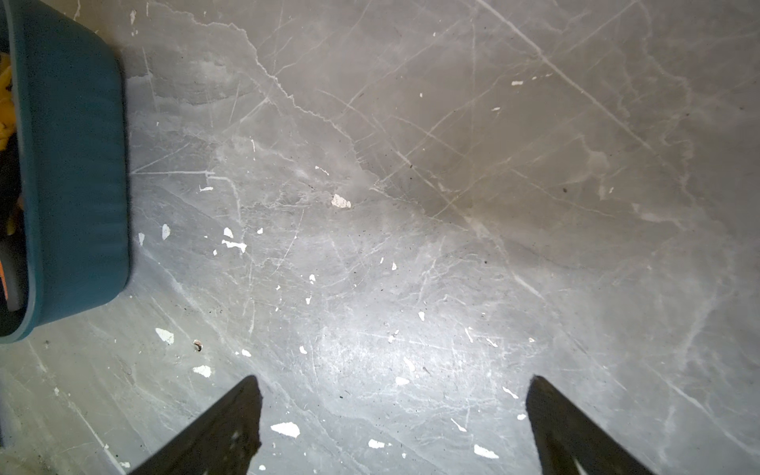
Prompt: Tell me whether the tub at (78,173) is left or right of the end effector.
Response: Left

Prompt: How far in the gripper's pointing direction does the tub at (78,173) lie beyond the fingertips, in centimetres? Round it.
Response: About 13 cm

